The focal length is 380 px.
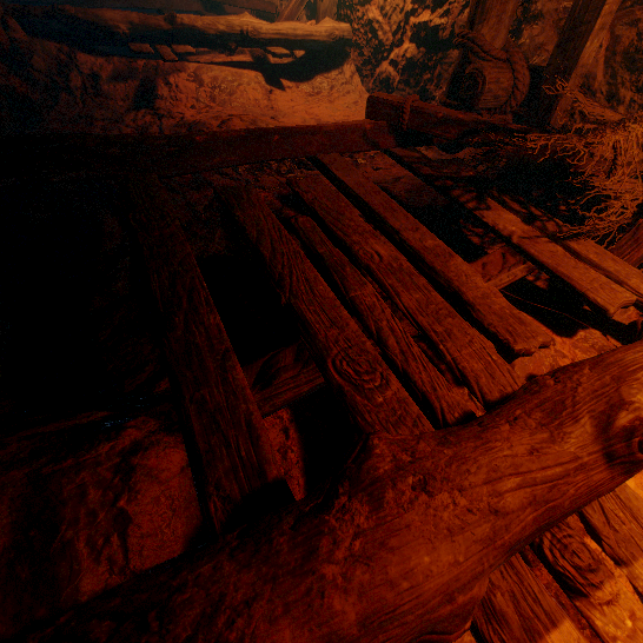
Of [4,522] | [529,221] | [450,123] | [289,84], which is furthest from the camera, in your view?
[289,84]

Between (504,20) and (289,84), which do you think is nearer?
(504,20)

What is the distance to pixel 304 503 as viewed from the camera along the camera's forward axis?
89 cm

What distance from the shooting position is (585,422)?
1.04 metres

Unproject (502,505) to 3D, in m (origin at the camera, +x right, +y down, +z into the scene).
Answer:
(0.43, 0.44, 0.86)

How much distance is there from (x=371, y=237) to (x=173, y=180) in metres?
2.03

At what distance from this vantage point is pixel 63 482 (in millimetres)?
1024

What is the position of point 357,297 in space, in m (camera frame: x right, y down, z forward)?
(0.17, -0.11, 1.79)

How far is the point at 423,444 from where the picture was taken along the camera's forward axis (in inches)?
37.8

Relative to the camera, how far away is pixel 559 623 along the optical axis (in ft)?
2.98

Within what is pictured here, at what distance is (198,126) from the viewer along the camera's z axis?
13.5ft

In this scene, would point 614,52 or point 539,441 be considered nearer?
point 539,441

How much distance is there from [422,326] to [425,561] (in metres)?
1.06

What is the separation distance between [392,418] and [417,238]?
122cm

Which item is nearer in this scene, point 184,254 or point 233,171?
point 184,254

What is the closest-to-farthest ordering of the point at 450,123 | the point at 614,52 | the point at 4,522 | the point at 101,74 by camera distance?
the point at 4,522
the point at 450,123
the point at 614,52
the point at 101,74

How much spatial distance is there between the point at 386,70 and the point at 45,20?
412cm

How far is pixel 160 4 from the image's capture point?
22.3 feet

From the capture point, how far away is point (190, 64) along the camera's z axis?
522 centimetres

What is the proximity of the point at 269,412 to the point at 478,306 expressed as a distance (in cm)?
110

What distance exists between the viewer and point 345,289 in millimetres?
1827

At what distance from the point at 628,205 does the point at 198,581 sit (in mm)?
2934

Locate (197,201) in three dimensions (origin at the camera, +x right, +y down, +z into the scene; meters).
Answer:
(-1.00, -0.96, 3.14)
